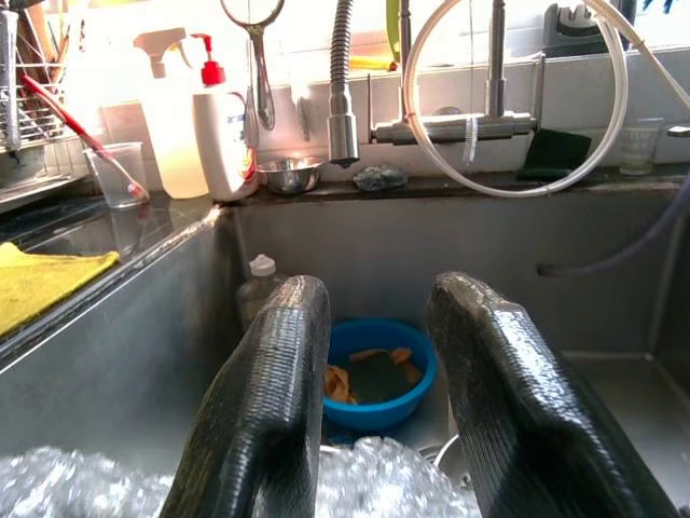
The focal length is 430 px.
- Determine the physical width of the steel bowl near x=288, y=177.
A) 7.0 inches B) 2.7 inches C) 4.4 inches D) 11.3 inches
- B
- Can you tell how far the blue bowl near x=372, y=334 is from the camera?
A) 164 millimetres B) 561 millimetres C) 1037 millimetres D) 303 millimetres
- B
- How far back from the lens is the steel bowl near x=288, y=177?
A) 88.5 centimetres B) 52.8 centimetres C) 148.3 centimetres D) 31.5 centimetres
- B
